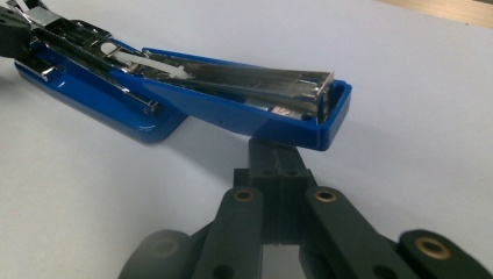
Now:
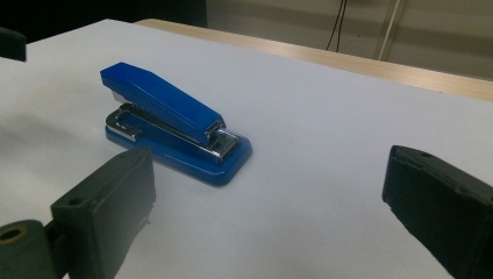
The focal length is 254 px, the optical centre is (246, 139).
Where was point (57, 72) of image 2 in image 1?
out of view
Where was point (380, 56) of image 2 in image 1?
out of view
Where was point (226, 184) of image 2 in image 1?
[160, 142]
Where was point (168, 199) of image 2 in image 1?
[83, 159]
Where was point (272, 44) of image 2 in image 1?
out of view
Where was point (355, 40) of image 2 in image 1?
out of view
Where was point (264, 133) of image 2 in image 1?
hidden
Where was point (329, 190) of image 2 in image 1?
hidden
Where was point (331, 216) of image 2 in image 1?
hidden
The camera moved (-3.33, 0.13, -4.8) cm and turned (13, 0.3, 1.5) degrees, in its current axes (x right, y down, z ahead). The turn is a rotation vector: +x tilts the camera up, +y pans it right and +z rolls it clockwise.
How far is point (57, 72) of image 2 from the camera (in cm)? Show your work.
Match in image 1: out of view, so can't triangulate
Depth ≈ 33.9 cm
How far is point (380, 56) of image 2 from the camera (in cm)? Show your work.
Match in image 1: out of view, so can't triangulate
Depth ≈ 127.3 cm
